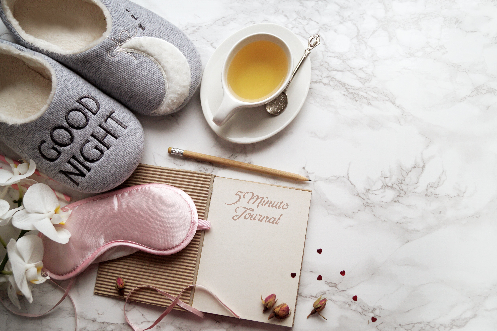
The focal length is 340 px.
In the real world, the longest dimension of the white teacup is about 126 mm.
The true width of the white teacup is 74 mm.
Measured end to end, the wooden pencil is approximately 192 mm.
